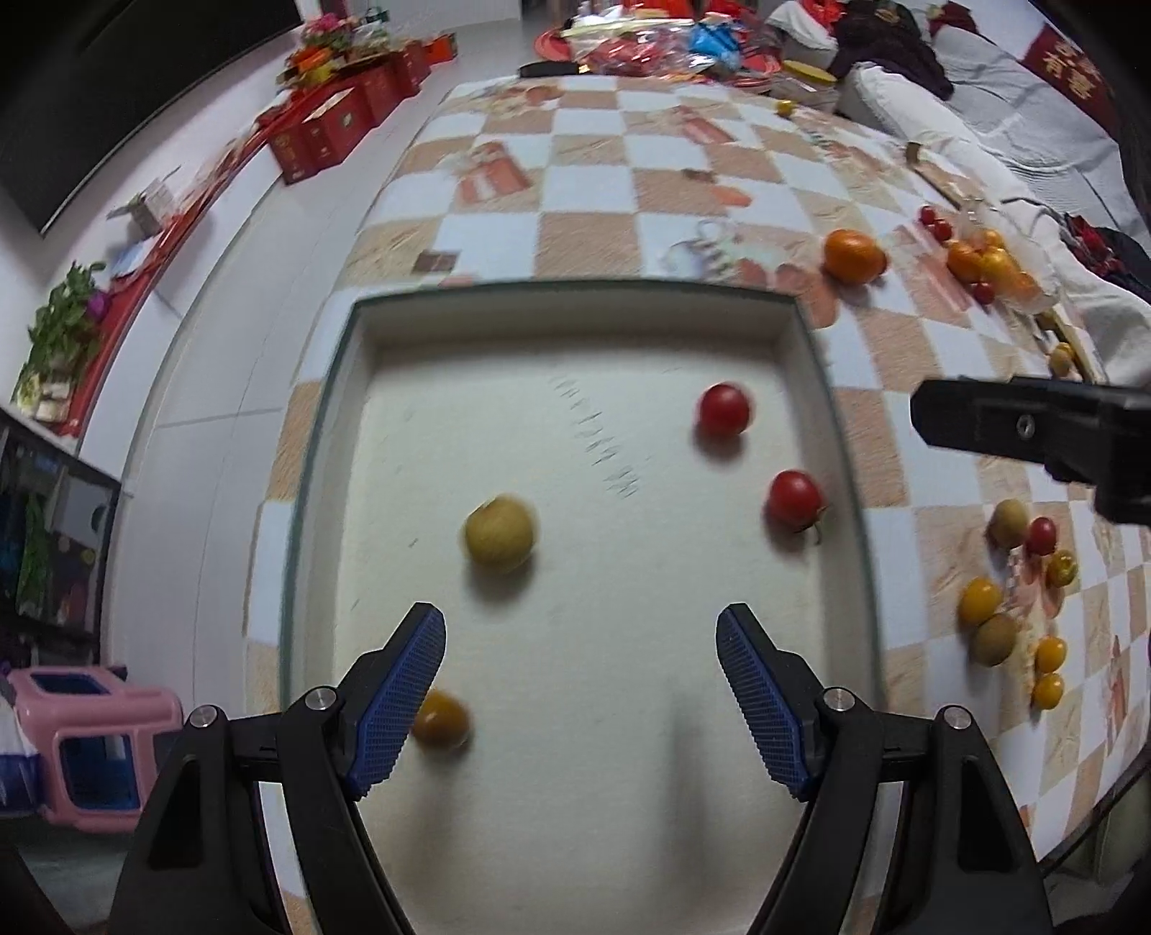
Answer down or up: on screen, which way is the small amber-orange tomato at (442, 718) from the round yellow-tan fruit at (499, 531)?
Down.
Is the round yellow-tan fruit at (499, 531) narrower than a width of 0.051 metres? Reply YES or NO.
YES.
